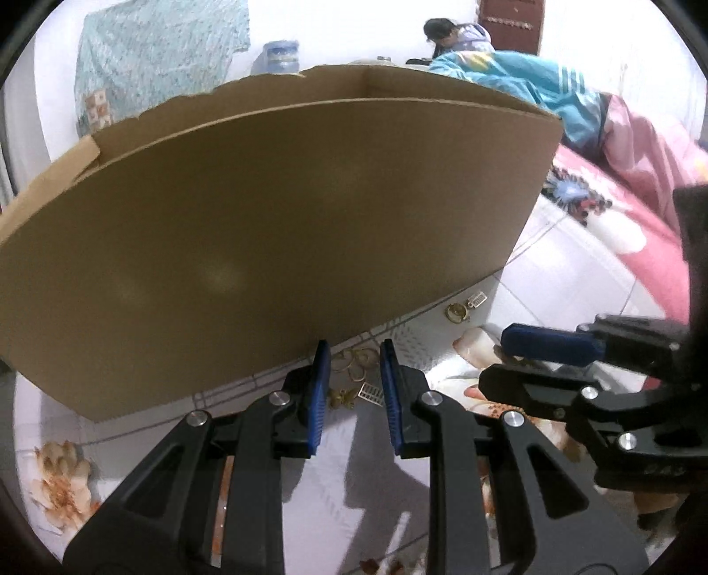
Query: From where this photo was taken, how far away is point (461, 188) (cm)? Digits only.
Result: 9.1
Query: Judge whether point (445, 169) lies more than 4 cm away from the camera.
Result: yes
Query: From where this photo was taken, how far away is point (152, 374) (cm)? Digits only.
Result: 8.5
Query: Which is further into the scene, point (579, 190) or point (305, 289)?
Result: point (579, 190)
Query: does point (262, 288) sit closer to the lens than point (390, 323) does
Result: yes
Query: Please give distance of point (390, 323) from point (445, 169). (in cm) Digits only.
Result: 9.0
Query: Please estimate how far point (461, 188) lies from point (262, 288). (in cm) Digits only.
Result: 7.8
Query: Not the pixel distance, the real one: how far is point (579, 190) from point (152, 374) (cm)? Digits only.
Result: 40.9
